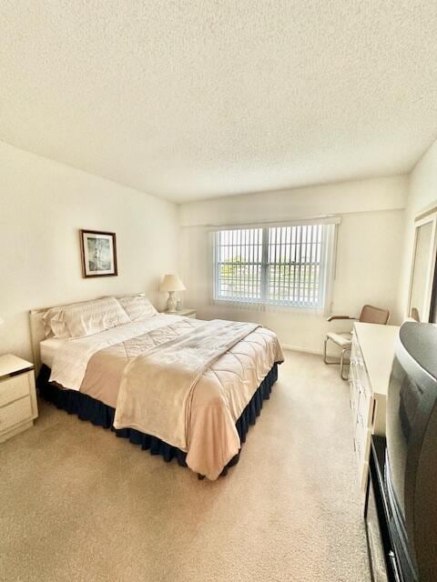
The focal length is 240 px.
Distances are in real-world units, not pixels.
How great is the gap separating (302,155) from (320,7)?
1528 millimetres

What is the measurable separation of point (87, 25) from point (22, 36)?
36cm

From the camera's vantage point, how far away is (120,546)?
1.28m

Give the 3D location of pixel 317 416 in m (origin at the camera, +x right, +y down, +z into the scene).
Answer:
(0.95, 1.21, 2.35)

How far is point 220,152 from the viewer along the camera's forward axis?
7.99ft

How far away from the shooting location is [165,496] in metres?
1.55

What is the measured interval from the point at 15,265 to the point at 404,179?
14.8ft

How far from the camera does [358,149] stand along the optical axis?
236 centimetres

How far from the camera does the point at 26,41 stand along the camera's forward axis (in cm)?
122

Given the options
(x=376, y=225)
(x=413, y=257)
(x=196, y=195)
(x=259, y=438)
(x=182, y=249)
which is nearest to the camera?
(x=259, y=438)

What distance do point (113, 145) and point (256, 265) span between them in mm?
2626

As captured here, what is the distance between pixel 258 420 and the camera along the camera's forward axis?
2.30 metres

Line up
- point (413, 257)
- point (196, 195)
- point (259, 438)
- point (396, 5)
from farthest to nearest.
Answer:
point (196, 195), point (413, 257), point (259, 438), point (396, 5)

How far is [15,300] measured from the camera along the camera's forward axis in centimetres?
244

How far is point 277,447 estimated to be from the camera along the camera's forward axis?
1.97m

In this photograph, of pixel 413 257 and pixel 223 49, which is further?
pixel 413 257

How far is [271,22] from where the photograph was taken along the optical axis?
1.10 m

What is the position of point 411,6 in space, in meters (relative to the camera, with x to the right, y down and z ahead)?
(0.81, -1.19, 1.02)

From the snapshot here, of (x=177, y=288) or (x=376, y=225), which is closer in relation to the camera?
(x=376, y=225)

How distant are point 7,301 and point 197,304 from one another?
2929mm

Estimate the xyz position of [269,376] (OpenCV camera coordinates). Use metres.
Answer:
(0.56, 0.95, 2.69)

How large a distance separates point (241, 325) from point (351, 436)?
1495mm

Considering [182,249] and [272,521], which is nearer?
[272,521]
